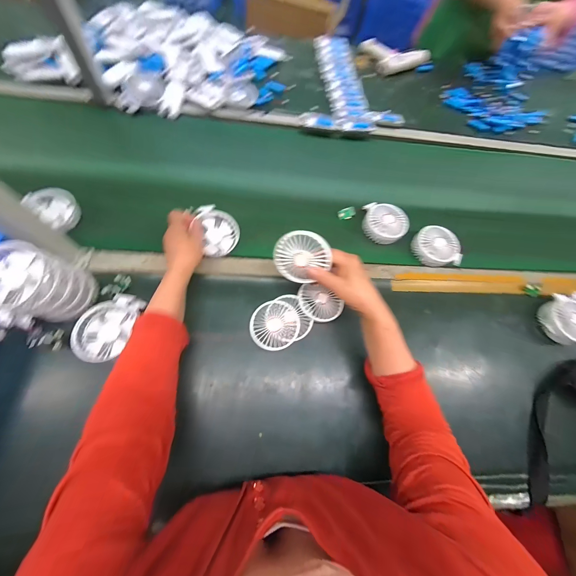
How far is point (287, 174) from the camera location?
28.15 inches

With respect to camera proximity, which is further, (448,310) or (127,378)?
(448,310)

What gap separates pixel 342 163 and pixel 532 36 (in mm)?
556

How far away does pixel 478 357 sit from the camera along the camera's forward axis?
511mm

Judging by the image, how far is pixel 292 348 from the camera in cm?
47.8

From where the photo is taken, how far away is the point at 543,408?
0.479m

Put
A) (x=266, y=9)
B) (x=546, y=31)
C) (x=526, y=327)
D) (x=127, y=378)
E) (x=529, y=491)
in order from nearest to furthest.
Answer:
(x=127, y=378) < (x=529, y=491) < (x=526, y=327) < (x=546, y=31) < (x=266, y=9)

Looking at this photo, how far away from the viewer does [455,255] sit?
55.5 cm

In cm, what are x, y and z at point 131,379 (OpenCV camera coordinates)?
(-19.4, 11.3, 32.2)

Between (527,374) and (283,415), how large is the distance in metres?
0.479

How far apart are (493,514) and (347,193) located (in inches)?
26.46

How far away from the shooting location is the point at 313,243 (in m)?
0.399

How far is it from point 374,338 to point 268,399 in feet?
0.678

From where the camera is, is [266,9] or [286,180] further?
[266,9]

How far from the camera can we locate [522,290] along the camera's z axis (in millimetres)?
559

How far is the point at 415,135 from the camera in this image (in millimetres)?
703

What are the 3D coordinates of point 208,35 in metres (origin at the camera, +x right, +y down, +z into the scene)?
(-0.218, -0.695, 0.716)

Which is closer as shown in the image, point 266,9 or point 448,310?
point 448,310

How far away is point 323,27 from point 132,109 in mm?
785

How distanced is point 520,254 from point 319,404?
1.201 meters

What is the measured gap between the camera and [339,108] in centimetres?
70.8

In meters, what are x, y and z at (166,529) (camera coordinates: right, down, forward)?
(-0.110, 0.219, 0.236)

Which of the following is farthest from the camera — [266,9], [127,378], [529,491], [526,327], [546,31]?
[266,9]
